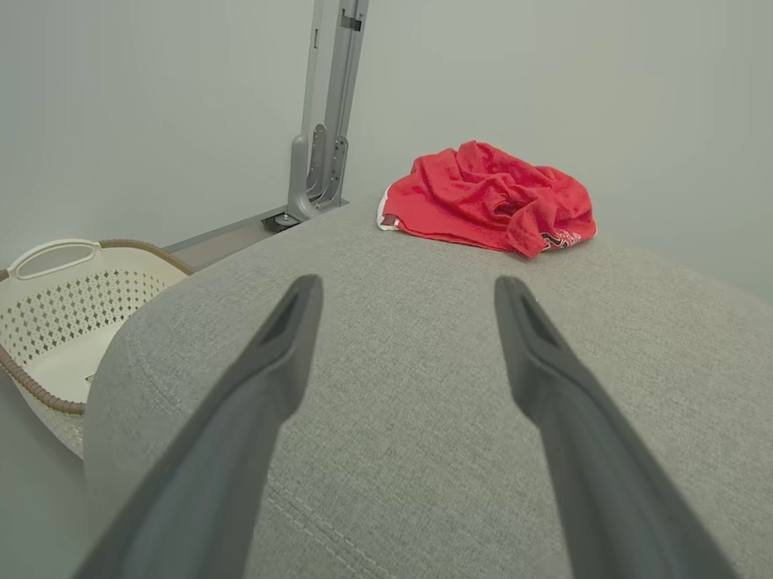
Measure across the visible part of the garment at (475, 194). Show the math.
True size: about 22.6 cm
Opposite edges: (398, 179), (594, 218)
Apparent size = sqrt((594 - 398)^2 + (218 - 179)^2) = 200 px
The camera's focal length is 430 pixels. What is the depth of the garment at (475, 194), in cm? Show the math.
Distance = focal length * true size / apparent size = 430 * 22.6 / 200 = 48.6 cm
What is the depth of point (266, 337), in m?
0.085
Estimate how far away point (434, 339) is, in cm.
29.7
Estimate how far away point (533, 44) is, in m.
0.770
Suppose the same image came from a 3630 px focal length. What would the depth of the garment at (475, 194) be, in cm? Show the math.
Distance = focal length * true size / apparent size = 3630 * 22.6 / 200 = 410.2 cm
